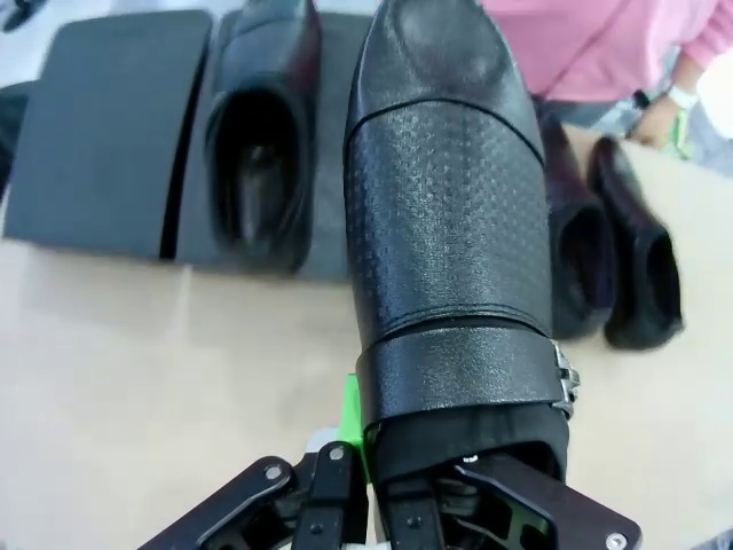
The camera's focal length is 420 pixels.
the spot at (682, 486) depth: 40.6 cm
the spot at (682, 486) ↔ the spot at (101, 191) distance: 77.8 cm
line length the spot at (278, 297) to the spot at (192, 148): 16.3 cm
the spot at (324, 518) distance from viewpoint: 8.3 cm
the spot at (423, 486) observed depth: 8.7 cm
